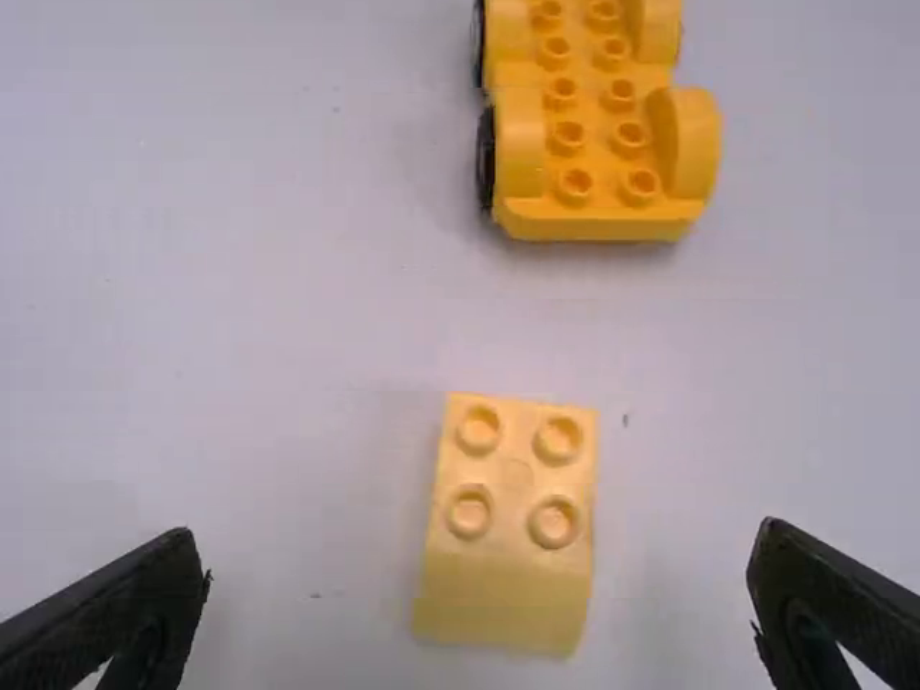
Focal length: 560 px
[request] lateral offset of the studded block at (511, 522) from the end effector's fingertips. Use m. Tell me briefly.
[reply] Roughly 0.007 m right for the studded block at (511, 522).
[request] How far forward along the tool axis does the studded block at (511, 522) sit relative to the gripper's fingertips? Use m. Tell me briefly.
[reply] Estimated 0.013 m.
